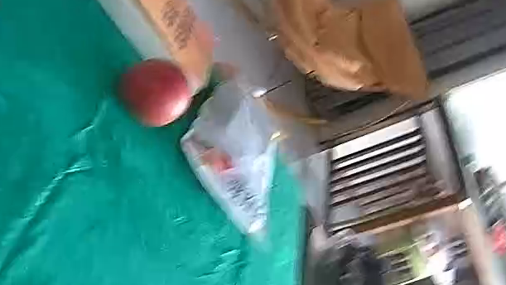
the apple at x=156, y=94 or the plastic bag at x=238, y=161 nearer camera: The apple
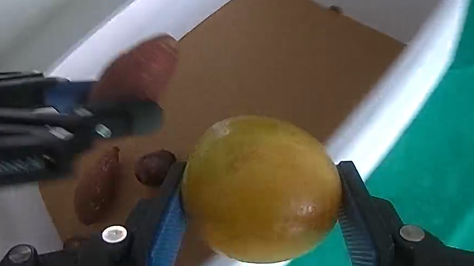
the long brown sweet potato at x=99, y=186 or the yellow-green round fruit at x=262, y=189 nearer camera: The yellow-green round fruit
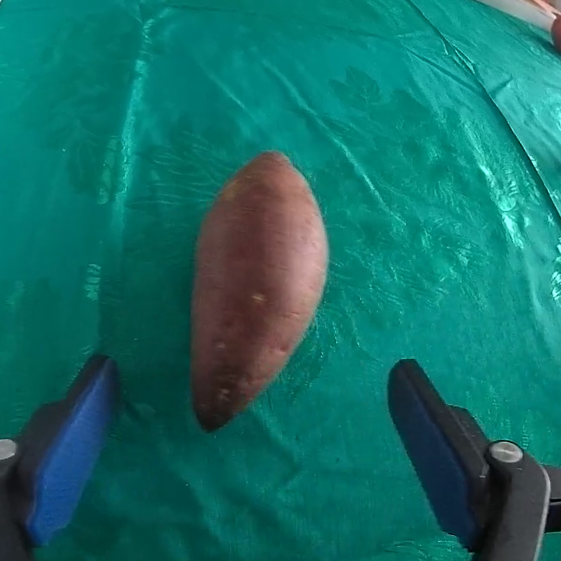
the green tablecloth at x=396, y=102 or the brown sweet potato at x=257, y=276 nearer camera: The brown sweet potato
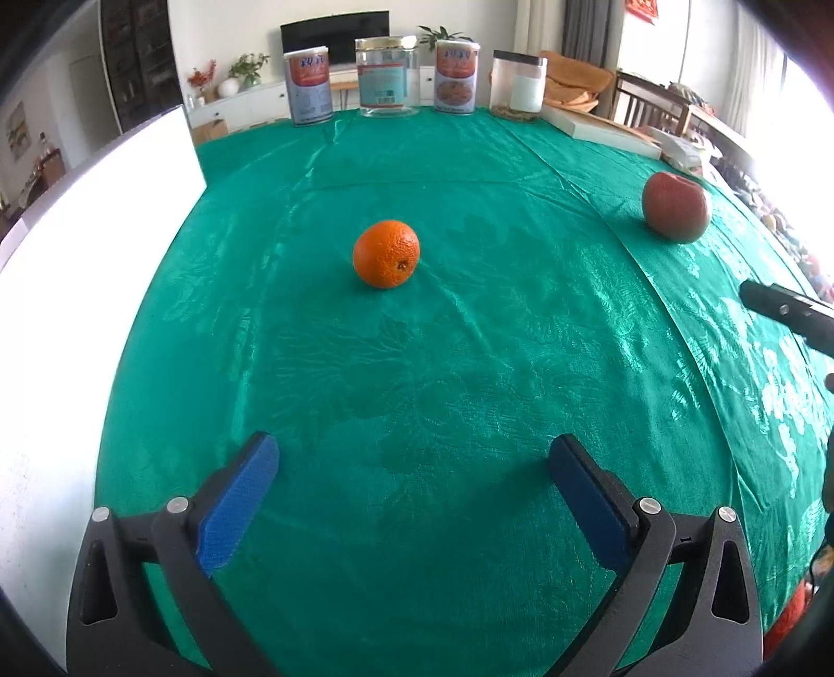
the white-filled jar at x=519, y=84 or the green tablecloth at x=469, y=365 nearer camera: The green tablecloth
